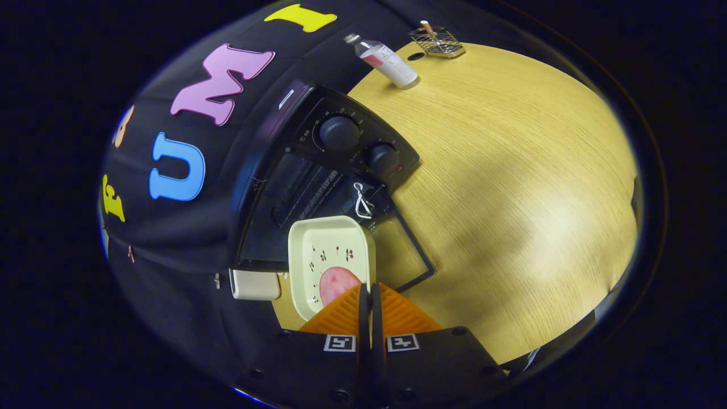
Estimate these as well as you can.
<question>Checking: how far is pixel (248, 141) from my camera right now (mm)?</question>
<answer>534 millimeters</answer>
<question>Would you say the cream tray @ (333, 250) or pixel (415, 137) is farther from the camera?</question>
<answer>pixel (415, 137)</answer>
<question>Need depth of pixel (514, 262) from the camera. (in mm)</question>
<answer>153 millimeters</answer>
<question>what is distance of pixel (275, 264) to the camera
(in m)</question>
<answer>0.313 meters</answer>
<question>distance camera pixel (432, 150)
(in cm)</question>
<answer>25.6 centimeters</answer>
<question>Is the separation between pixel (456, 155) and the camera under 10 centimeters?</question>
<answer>no</answer>
